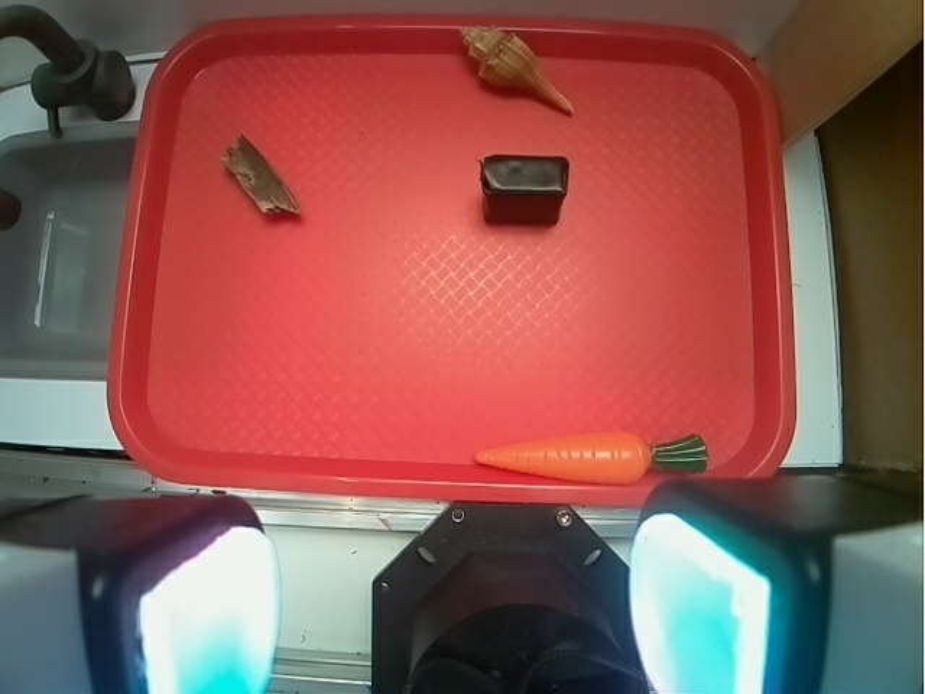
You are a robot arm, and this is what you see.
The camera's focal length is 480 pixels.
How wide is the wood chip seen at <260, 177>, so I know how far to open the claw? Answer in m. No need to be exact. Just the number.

0.02

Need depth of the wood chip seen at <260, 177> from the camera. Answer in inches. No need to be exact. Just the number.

12

